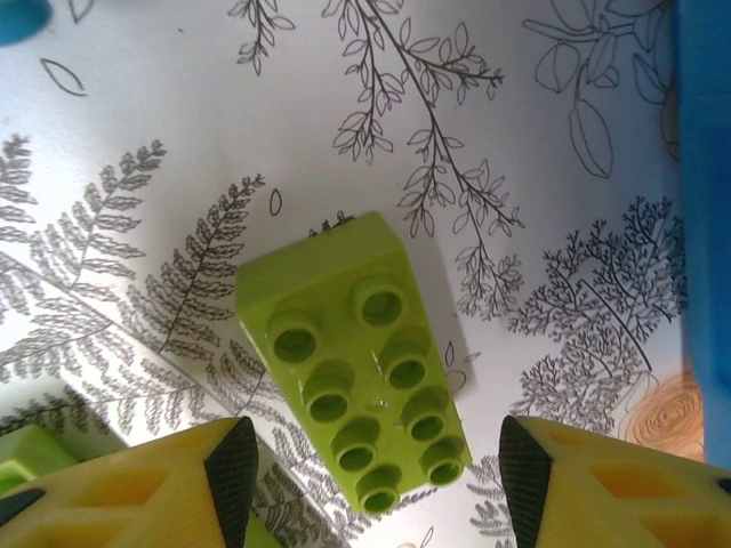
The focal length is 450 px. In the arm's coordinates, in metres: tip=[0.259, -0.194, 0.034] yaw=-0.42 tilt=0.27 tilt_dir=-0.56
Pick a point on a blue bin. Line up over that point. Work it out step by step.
Blue bin: pixel (703, 228)
Going straight down, the gripper lands at: (377, 436)
Offset right in the image ≈ 0.062 m
Offset up in the image ≈ 0.042 m
Image right, in the arm's axes = (cos(yaw), sin(yaw)) = (cos(-0.42), sin(-0.42)) = (0.913, -0.408)
Image up, in the arm's axes = (-sin(yaw), cos(yaw)) = (0.408, 0.913)
Move = offset right × image right + offset up × image up = 0.062 × (0.913, -0.408) + 0.042 × (0.408, 0.913) = (0.074, 0.013) m
Target = tip + move = (0.259, -0.194) + (0.074, 0.013) = (0.333, -0.181) m
Length of the move = √(0.074² + 0.013²) = 0.075 m
Already lined up (within 0.02 m)? 0.075 ≥ 0.02, so no
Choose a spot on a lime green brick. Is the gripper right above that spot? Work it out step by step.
Lime green brick: pixel (354, 365)
Going straight down, the gripper lands at: (377, 436)
Offset right in the image ≈ -0.005 m
Offset up in the image ≈ 0.020 m
Image right, in the arm's axes = (cos(yaw), sin(yaw)) = (cos(-0.42), sin(-0.42)) = (0.913, -0.408)
Image up, in the arm's axes = (-sin(yaw), cos(yaw)) = (0.408, 0.913)
Move = offset right × image right + offset up × image up = -0.005 × (0.913, -0.408) + 0.020 × (0.408, 0.913) = (0.004, 0.020) m
Target = tip + move = (0.259, -0.194) + (0.004, 0.020) = (0.263, -0.174) m
Length of the move = √(0.004² + 0.020²) = 0.02040 m
Lined up (within 0.02 m)? 0.02040 ≥ 0.02, so no
